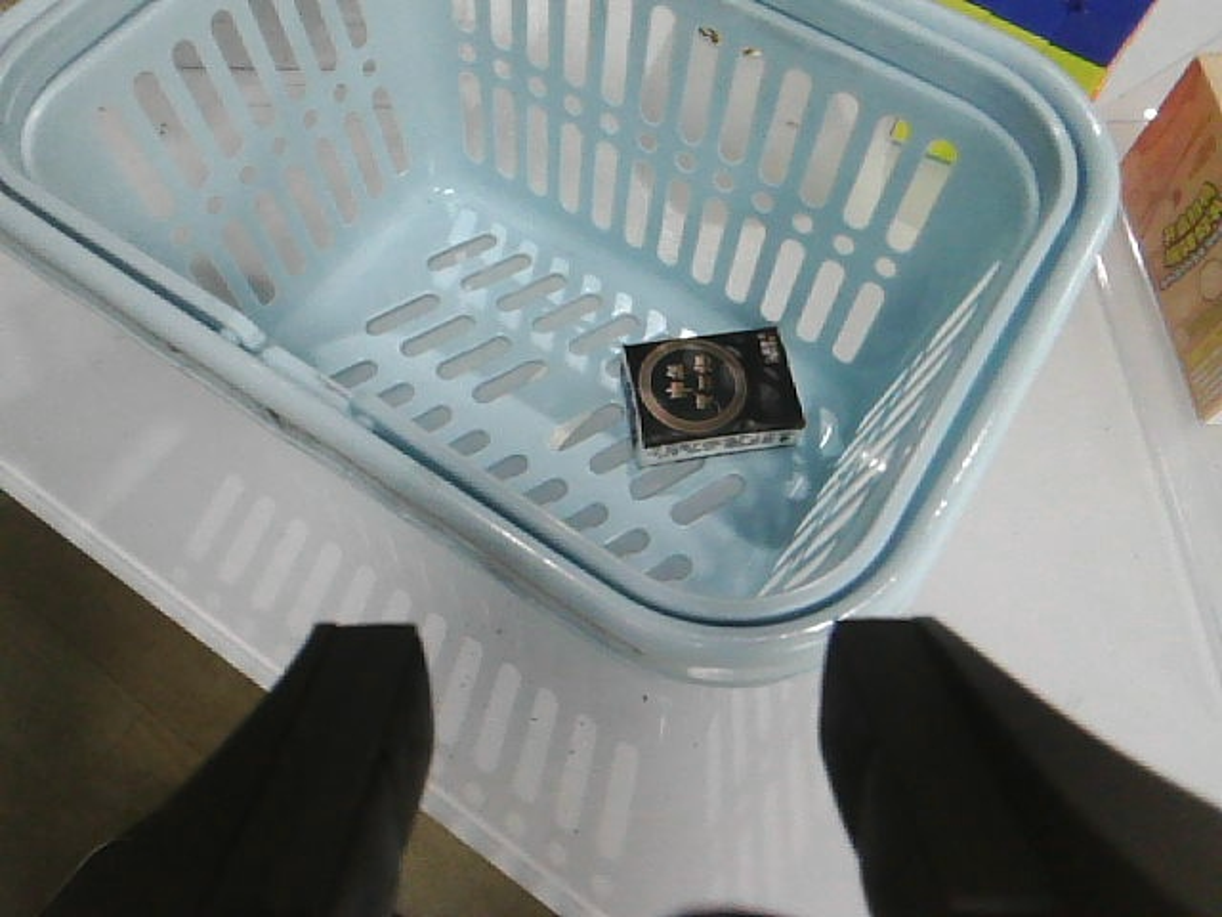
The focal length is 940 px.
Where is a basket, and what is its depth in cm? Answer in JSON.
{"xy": [396, 218], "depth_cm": 47.9}
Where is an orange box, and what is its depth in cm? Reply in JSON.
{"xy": [1173, 163], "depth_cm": 46.2}
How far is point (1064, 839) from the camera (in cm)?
7.7
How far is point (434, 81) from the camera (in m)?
0.441
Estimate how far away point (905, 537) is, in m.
0.223
